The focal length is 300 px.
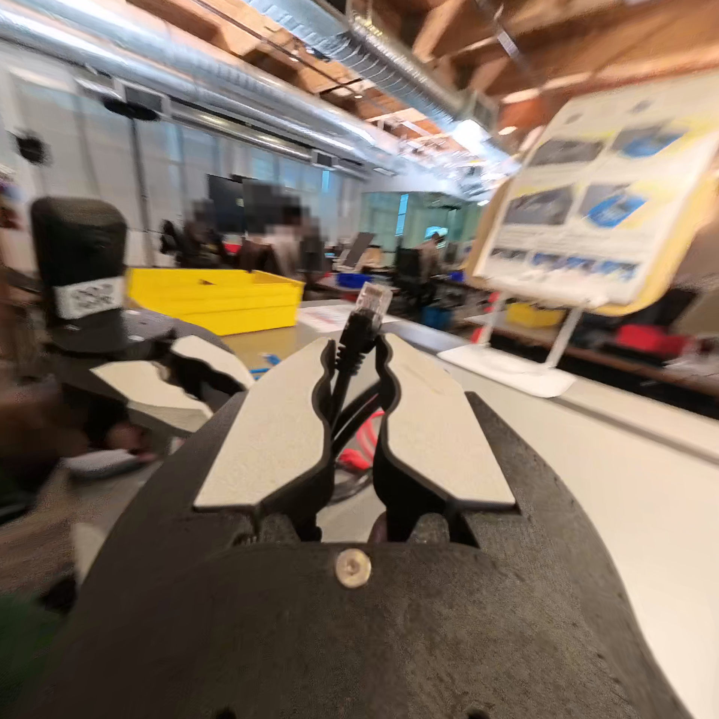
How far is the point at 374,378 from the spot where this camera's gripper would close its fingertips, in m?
0.36

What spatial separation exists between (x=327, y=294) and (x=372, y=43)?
217.4cm

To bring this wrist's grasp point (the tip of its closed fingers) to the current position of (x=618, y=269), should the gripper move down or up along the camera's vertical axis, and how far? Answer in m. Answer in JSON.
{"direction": "up", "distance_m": 0.142}

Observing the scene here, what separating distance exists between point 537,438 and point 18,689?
50.5cm

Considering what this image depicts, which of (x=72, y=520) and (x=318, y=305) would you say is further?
(x=318, y=305)

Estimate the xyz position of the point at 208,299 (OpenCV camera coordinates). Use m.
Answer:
(-0.277, -0.110, 0.551)

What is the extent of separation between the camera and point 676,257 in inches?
18.17

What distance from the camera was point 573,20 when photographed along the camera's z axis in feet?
10.34

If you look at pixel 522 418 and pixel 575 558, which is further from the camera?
pixel 522 418

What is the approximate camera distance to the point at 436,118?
3.83 metres

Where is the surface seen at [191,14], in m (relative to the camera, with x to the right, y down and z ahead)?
(-2.018, -4.150, 3.632)

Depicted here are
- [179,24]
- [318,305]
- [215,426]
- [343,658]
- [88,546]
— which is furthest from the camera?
[179,24]

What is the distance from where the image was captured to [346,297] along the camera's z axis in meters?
3.38

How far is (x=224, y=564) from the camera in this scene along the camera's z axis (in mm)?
50

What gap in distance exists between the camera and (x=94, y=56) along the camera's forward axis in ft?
11.64

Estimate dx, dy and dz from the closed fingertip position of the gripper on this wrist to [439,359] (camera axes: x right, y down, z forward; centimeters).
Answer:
(16.6, 0.9, 47.9)

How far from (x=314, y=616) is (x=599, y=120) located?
871 mm

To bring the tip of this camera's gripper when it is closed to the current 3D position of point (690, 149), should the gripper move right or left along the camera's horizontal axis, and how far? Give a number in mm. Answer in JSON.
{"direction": "right", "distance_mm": 513}

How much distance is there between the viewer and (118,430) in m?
0.20

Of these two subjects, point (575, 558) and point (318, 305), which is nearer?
point (575, 558)

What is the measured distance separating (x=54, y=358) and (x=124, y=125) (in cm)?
664.2

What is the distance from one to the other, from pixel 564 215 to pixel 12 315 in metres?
2.92

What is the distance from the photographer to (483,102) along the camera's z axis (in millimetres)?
3759

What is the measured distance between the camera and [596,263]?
1.732ft

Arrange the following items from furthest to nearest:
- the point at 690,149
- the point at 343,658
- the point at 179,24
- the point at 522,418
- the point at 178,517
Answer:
1. the point at 179,24
2. the point at 690,149
3. the point at 522,418
4. the point at 178,517
5. the point at 343,658

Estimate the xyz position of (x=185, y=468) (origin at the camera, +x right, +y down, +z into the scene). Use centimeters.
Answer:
(-4.1, 2.6, 7.1)

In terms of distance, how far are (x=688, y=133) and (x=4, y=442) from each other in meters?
0.92
